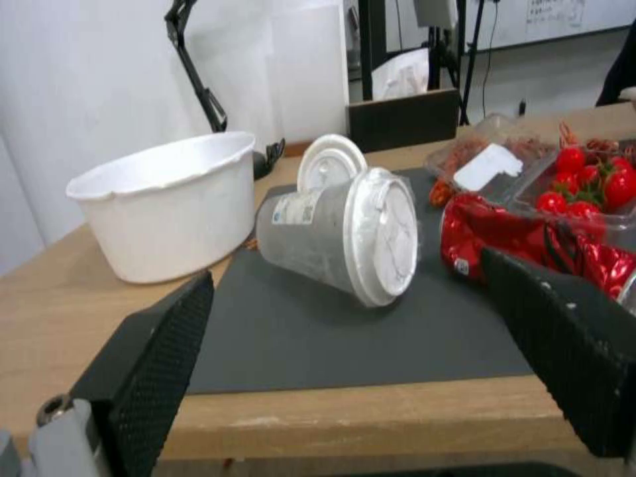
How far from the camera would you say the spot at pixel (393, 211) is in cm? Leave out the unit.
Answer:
25.6
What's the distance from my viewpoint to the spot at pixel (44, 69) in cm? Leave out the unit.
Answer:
78.1
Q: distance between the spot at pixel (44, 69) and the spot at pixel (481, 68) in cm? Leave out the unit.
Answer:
265.6
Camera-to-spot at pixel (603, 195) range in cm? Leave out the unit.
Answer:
33.6
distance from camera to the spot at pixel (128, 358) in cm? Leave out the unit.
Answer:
7.4
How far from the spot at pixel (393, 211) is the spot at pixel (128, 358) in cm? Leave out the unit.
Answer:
21.4
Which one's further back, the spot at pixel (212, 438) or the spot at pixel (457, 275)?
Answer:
spot at pixel (457, 275)
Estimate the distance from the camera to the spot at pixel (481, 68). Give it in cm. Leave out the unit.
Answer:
246.3
